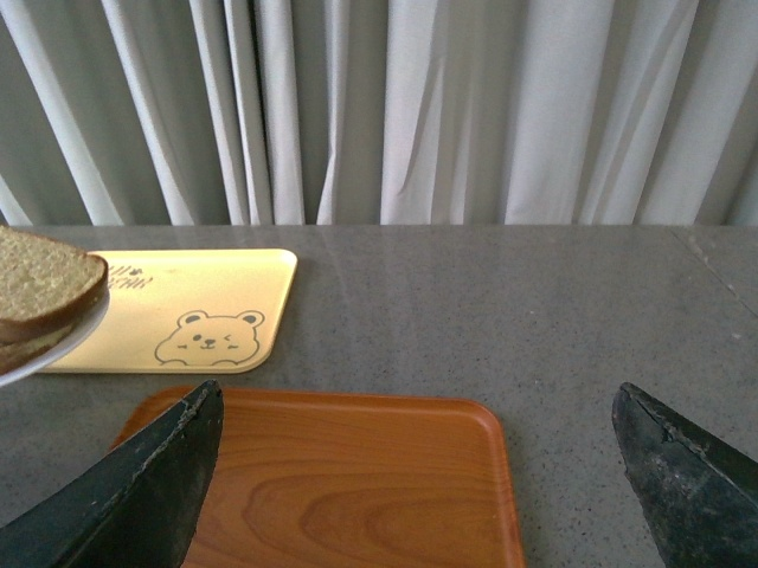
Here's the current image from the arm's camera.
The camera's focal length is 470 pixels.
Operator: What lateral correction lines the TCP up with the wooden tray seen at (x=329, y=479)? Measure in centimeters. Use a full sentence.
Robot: The arm's lateral step to align the jaws with the wooden tray seen at (x=329, y=479) is 4.5 centimeters left.
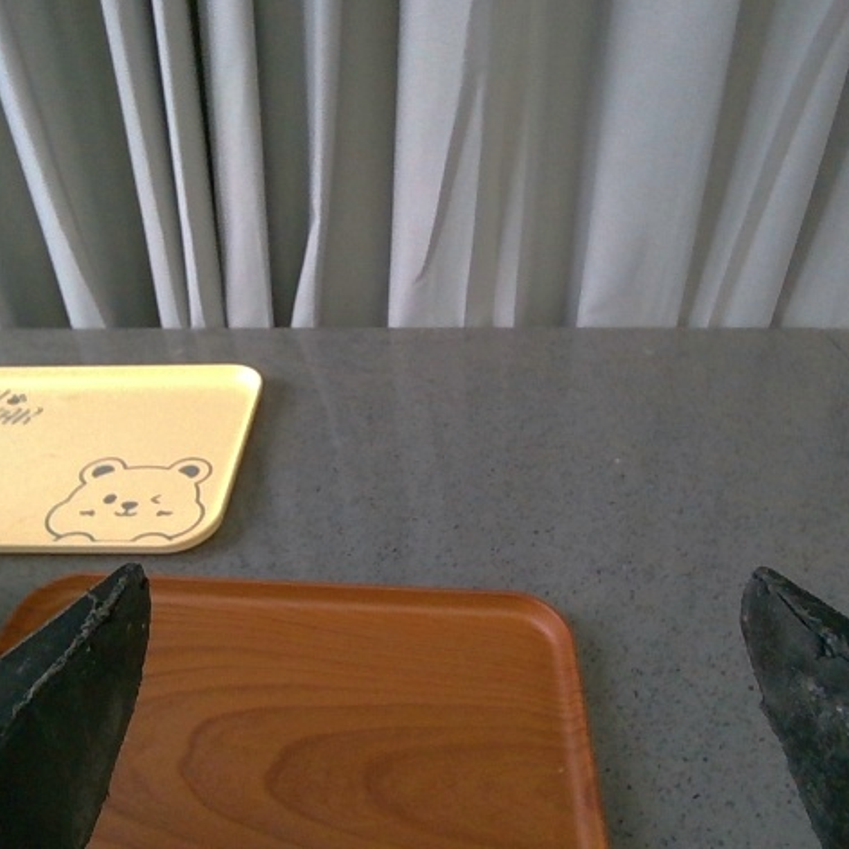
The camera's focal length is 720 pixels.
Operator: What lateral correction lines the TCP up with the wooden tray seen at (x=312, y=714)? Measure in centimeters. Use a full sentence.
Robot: The arm's lateral step to align the jaws with the wooden tray seen at (x=312, y=714) is 4.5 centimeters left.
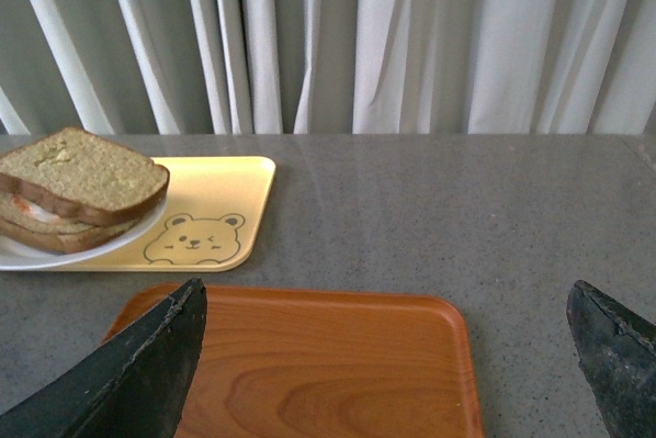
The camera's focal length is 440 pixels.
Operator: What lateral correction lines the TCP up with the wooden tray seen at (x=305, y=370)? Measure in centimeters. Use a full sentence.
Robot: The arm's lateral step to align the jaws with the wooden tray seen at (x=305, y=370) is 4.5 centimeters left.
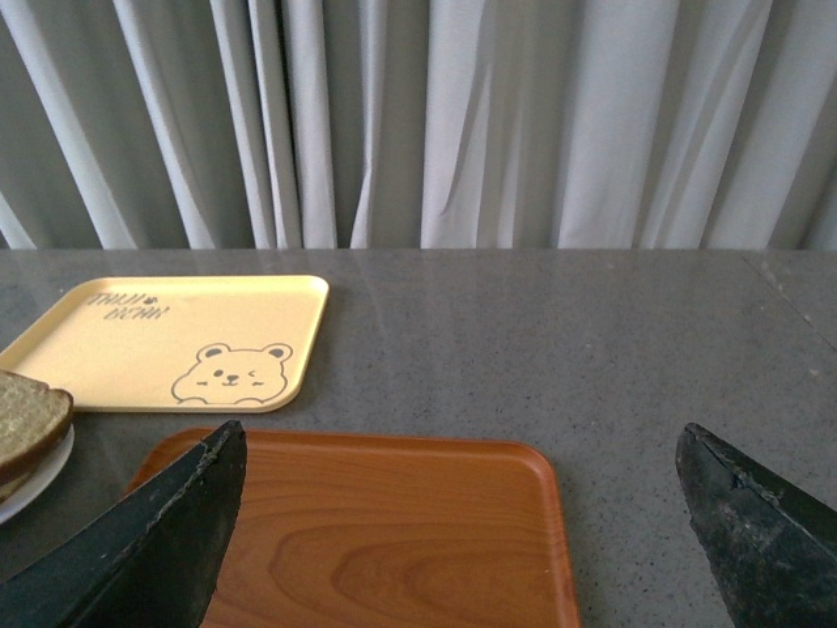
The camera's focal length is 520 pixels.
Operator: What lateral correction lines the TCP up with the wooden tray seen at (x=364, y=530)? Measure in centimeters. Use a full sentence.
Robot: The arm's lateral step to align the jaws with the wooden tray seen at (x=364, y=530) is 4.5 centimeters left.
